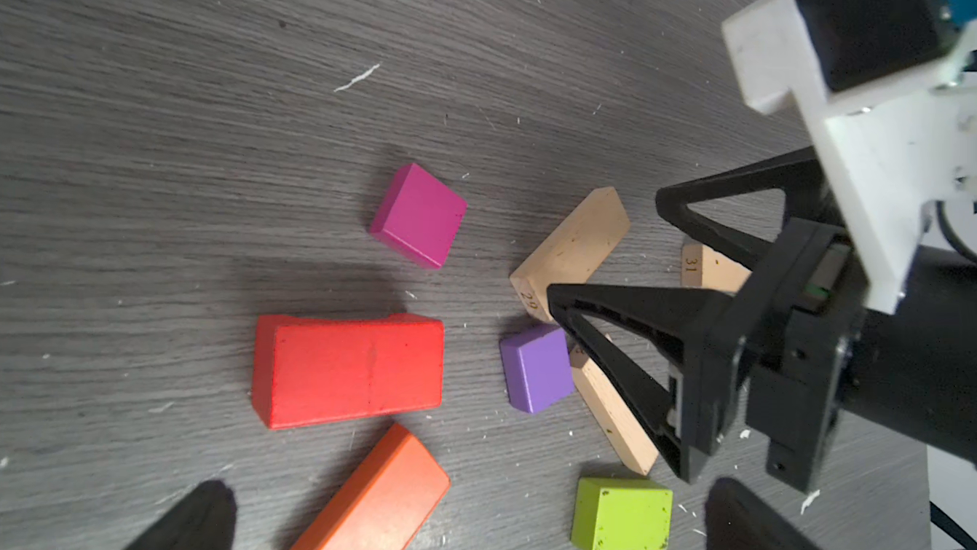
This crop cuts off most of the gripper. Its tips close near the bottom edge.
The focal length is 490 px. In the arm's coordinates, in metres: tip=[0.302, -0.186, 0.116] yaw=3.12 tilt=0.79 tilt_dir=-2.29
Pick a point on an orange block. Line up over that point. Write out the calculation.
Orange block: pixel (364, 528)
Going straight down, the gripper lands at: (331, 424)
Error right in the image ≈ 0.018 m
Error up in the image ≈ -0.039 m
Image right, in the arm's axes = (cos(yaw), sin(yaw)) = (cos(3.12), sin(3.12)) = (-1.000, 0.022)
Image up, in the arm's axes = (-sin(yaw), cos(yaw)) = (-0.022, -1.000)
Move = error right × image right + error up × image up = 0.018 × (-1.000, 0.022) + (-0.039) × (-0.022, -1.000) = (-0.017, 0.039) m
Goal = tip + move = (0.302, -0.186) + (-0.017, 0.039) = (0.285, -0.147) m
Length of the move = √((-0.017)² + 0.039²) = 0.043 m
Lined up before the move (within 0.02 m)? 0.043 ≥ 0.02, so no
